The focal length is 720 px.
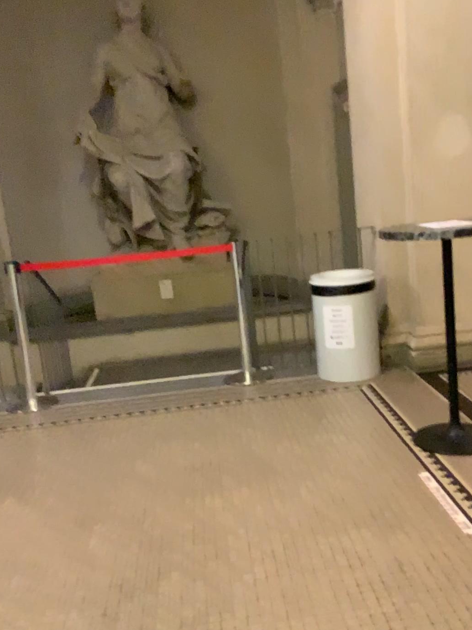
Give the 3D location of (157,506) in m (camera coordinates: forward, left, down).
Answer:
(3.32, 0.36, 0.88)

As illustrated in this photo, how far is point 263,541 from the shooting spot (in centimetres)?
289

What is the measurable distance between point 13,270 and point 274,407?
2.02 metres

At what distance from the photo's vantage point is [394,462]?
3.52m

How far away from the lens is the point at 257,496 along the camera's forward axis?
3.31 metres

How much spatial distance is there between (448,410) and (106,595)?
2078mm

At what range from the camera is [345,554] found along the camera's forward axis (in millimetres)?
2717

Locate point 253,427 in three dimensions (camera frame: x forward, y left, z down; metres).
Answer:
(4.24, -0.10, 0.67)

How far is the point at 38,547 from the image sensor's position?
3051mm

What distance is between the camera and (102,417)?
15.5ft

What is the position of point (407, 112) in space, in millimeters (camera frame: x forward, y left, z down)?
(4779, -1150, -1353)

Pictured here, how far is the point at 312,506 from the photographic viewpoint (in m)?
3.15

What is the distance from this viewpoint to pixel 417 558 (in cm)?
264

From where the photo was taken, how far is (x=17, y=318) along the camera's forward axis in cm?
501

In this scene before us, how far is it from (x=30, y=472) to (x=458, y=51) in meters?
3.71
